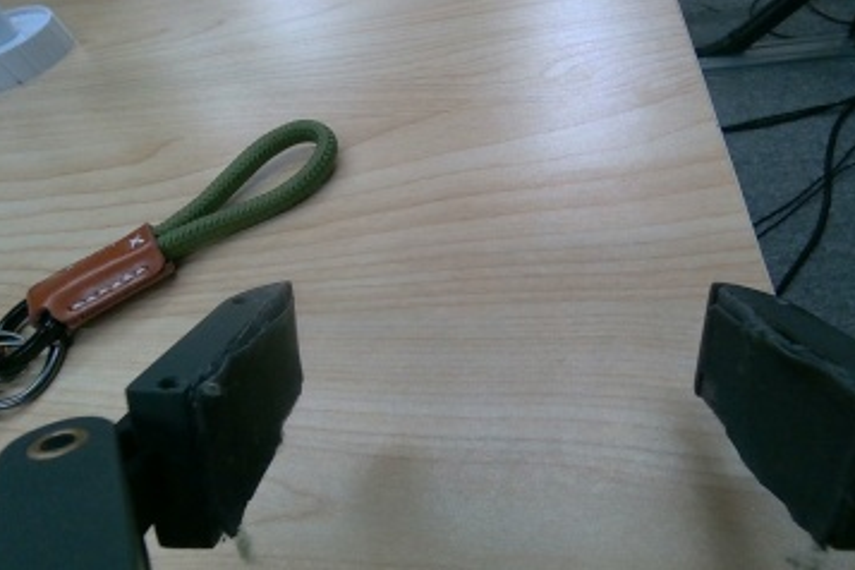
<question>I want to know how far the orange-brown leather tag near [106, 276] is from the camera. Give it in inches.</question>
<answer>5.9 in.</answer>
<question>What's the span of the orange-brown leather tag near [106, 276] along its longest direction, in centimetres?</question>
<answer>3.9 cm.</answer>
